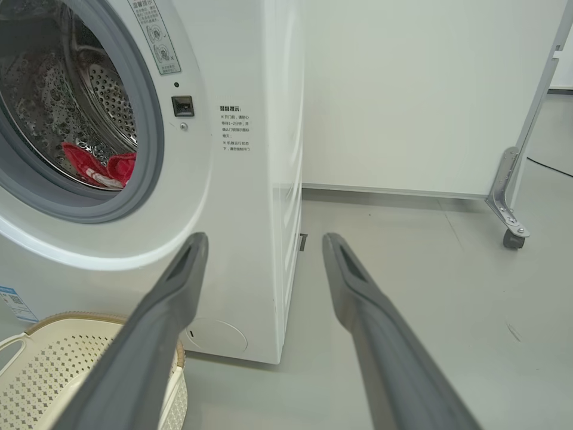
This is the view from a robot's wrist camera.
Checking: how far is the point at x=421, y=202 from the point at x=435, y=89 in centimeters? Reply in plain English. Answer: Roughly 37.7 cm in a straight line.
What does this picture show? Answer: A gripper's two grey fingers reach out in front of an open white front-loading washing machine, with a cream basket on the left and a white panel on a wheeled stand behind.
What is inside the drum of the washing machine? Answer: A red and white fabric item
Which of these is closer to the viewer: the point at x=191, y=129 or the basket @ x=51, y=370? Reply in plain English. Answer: The point at x=191, y=129 is the nearer one.
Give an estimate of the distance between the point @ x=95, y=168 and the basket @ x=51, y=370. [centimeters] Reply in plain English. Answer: The distance is about 33.0 cm.
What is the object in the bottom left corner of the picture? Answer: A cream plastic basket
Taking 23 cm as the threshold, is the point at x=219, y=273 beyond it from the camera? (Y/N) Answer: Y.
